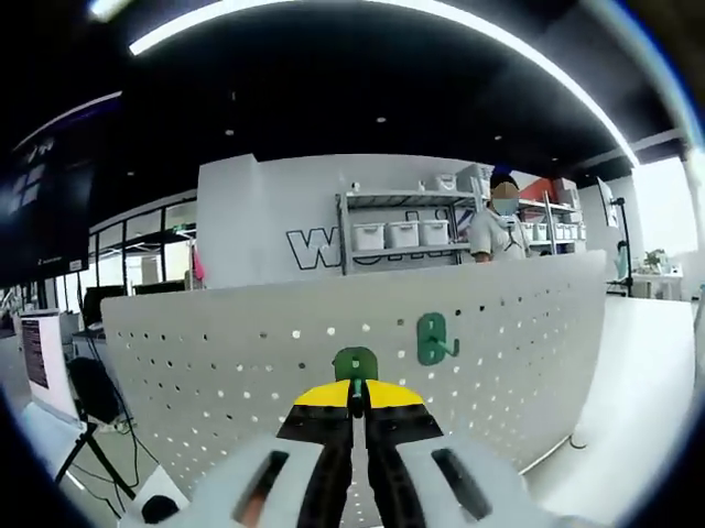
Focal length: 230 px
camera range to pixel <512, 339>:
0.2 m
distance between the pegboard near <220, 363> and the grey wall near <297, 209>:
2.6 m
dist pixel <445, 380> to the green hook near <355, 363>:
0.1 m
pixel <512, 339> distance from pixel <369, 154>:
3.0 m
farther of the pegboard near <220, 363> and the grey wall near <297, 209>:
the grey wall
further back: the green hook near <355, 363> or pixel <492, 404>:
pixel <492, 404>
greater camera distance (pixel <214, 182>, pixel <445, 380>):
pixel <214, 182>
